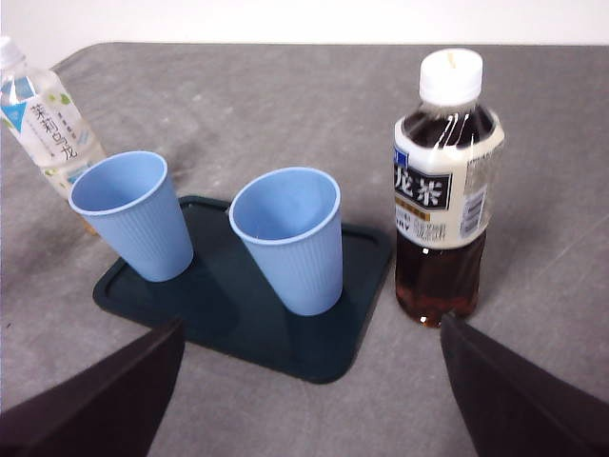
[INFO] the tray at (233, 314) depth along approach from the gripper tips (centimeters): 22.1
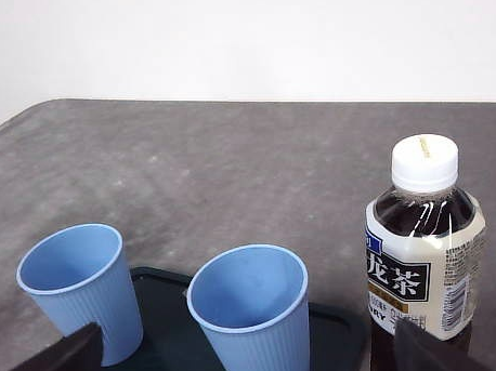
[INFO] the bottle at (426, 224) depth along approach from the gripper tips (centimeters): 11.7
